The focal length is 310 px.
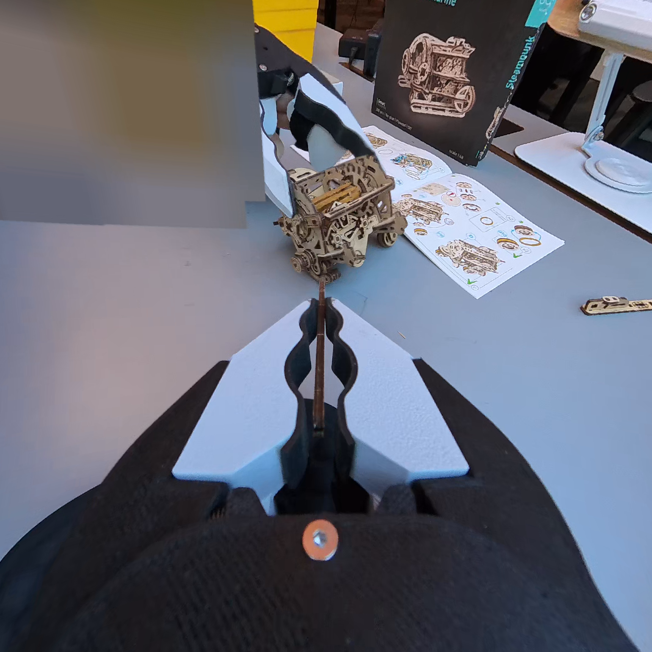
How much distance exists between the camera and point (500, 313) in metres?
0.252

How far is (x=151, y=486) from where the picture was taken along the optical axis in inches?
2.42

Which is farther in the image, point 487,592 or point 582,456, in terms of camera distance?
point 582,456

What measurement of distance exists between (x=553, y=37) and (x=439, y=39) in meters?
1.710

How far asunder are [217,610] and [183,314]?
0.712 ft

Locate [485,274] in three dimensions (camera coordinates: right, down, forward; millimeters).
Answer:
(145, -47, 278)

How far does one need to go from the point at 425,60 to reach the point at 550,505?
486 millimetres

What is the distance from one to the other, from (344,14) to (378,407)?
4.190 metres

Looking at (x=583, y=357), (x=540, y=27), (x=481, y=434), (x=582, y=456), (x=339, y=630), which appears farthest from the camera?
(x=540, y=27)

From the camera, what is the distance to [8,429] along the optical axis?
6.94 inches

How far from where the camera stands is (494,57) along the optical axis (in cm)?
31.9

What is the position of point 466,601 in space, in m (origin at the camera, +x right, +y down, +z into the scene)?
(0.020, 0.039, 0.043)

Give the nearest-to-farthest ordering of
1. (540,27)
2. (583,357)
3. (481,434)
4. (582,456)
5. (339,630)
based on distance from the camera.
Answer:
(339,630) → (481,434) → (582,456) → (583,357) → (540,27)

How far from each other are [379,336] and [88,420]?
0.185m

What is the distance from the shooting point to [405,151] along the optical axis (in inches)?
15.69

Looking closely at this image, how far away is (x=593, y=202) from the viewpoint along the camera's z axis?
14.46 inches

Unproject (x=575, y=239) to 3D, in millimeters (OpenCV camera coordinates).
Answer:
(259, -90, 317)

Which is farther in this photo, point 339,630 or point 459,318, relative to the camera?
point 459,318

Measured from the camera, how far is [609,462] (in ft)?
0.614

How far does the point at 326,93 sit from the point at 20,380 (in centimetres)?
30.3

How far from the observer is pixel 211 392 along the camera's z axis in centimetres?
8.4

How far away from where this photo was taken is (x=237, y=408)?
3.12 inches

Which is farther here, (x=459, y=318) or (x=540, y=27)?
(x=540, y=27)
